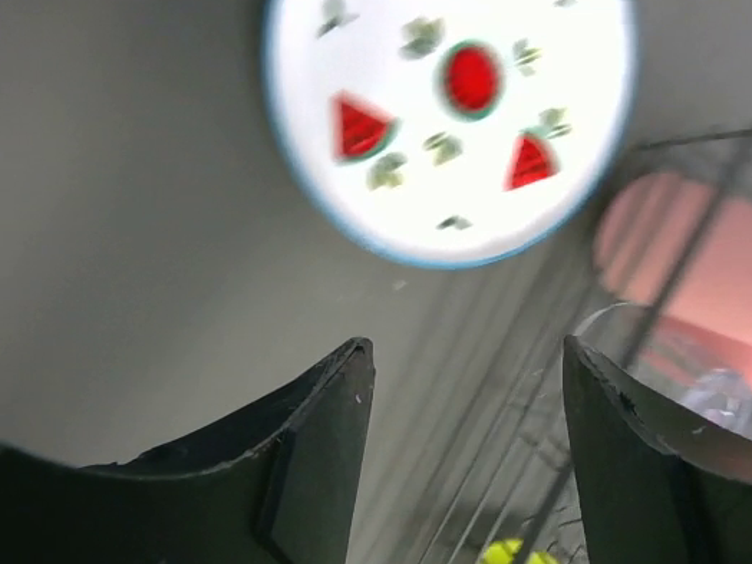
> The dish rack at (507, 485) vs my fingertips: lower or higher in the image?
lower
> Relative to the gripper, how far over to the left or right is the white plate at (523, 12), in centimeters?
right: 3.0 cm
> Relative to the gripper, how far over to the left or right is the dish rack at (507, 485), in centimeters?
right: 3.2 cm
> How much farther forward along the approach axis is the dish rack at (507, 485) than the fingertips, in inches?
2.8 in
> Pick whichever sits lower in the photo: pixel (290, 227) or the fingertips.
the fingertips
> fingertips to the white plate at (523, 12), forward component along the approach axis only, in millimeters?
227 mm
